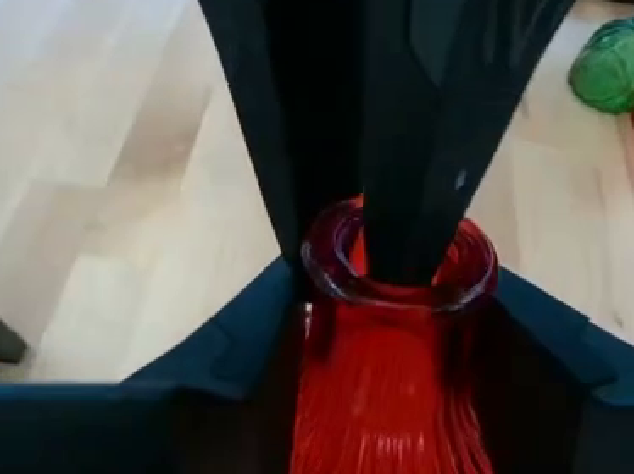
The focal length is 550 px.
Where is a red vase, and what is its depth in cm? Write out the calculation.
Location: (373, 359)
Endpoints: (306, 336), (472, 339)
Span in the image = sqrt((472 - 306)**2 + (339 - 336)**2) = 166 px
Actual span ~ 2.5 cm
Depth = focal length * actual span / span in the image = 550 * 2.5 / 166 = 8.3 cm
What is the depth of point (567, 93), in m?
0.437
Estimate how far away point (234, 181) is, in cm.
35.7
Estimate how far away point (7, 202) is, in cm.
33.0
